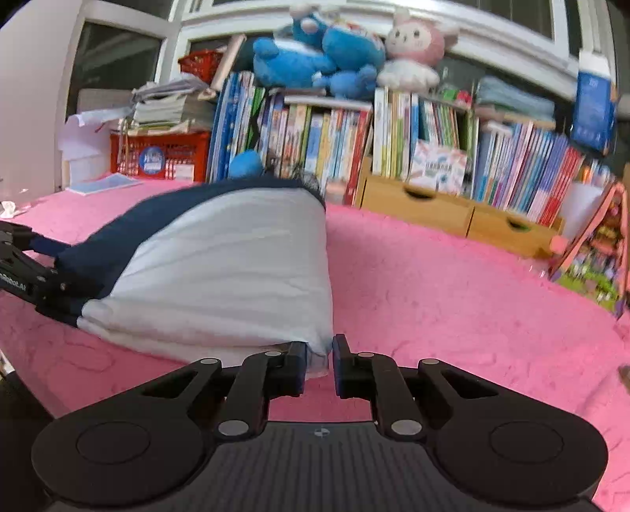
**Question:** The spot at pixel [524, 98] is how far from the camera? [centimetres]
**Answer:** 48.5

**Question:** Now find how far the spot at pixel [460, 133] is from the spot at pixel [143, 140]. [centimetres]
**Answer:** 77.6

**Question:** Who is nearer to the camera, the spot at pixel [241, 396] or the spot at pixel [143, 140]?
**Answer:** spot at pixel [241, 396]

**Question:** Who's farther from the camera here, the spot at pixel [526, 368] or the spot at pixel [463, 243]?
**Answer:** spot at pixel [463, 243]

